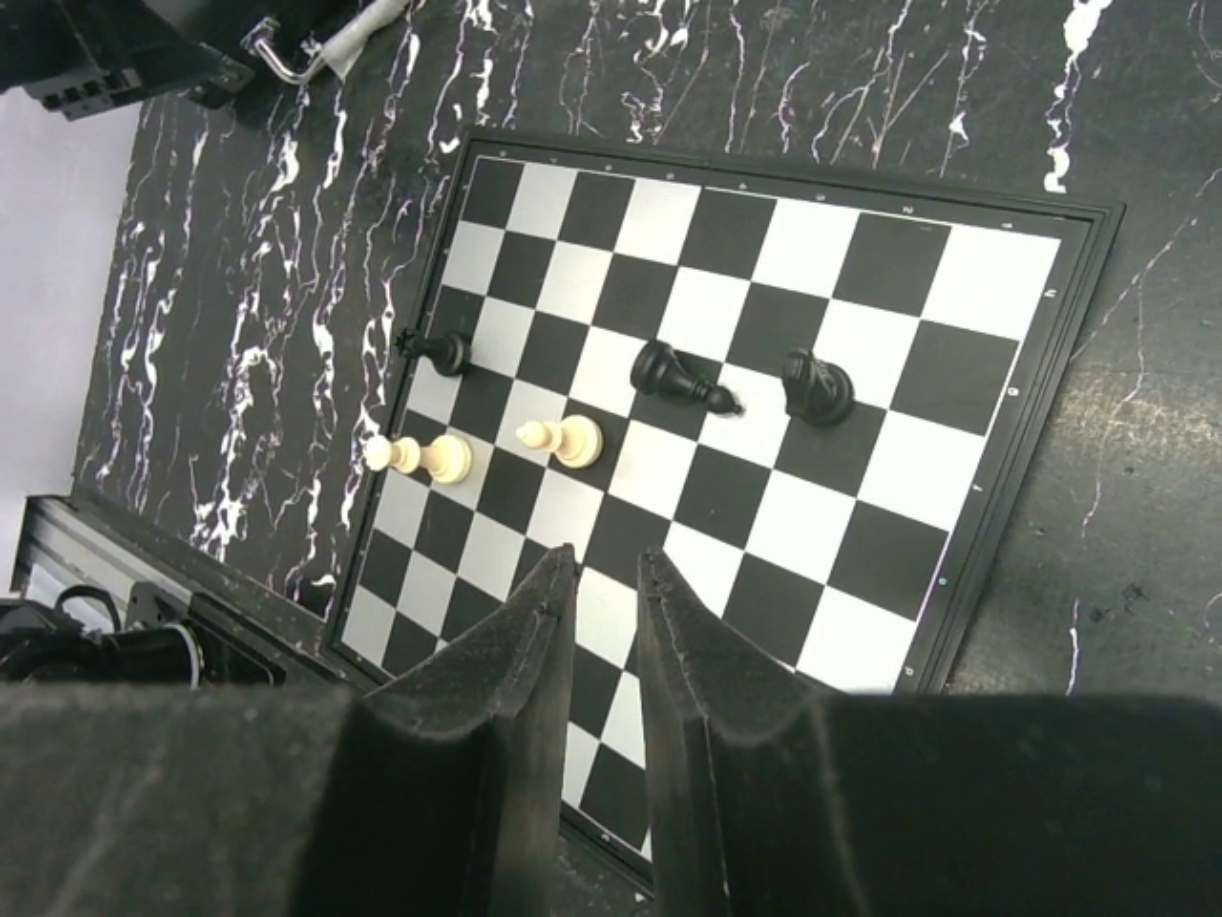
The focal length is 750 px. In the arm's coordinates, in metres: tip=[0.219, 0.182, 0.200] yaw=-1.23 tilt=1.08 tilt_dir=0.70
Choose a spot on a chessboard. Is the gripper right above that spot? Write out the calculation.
Chessboard: pixel (842, 543)
Going straight down, the gripper lands at: (841, 557)
Offset right in the image ≈ 0.001 m
Offset up in the image ≈ 0.005 m
Image right, in the arm's axes = (cos(yaw), sin(yaw)) = (cos(-1.23), sin(-1.23)) = (0.334, -0.942)
Image up, in the arm's axes = (-sin(yaw), cos(yaw)) = (0.942, 0.334)
Move = offset right * image right + offset up * image up = 0.001 * (0.334, -0.942) + 0.005 * (0.942, 0.334) = (0.005, 0.001) m
New position = tip + move = (0.219, 0.182) + (0.005, 0.001) = (0.224, 0.183) m
Distance to move = sqrt(0.005^2 + 0.001^2) = 0.005 m
Lined up (within 0.02 m)? 0.005 < 0.02, so yes
